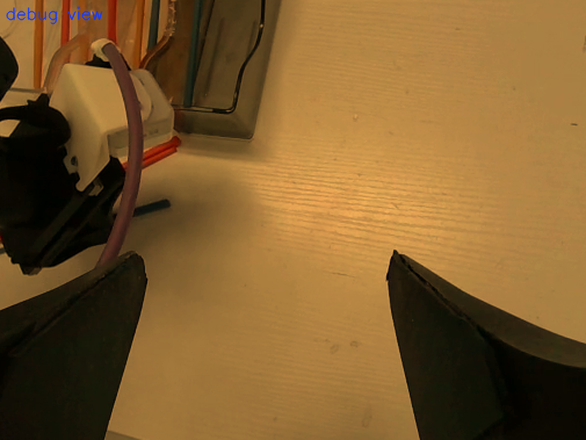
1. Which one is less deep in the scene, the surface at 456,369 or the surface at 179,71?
surface at 456,369
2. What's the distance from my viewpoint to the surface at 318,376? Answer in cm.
33.5
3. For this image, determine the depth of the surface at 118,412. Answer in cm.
35.7
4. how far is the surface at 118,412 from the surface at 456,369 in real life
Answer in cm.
33.8
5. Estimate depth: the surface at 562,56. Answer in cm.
34.7
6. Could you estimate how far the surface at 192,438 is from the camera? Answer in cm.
34.3
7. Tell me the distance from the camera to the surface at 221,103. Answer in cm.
39.4
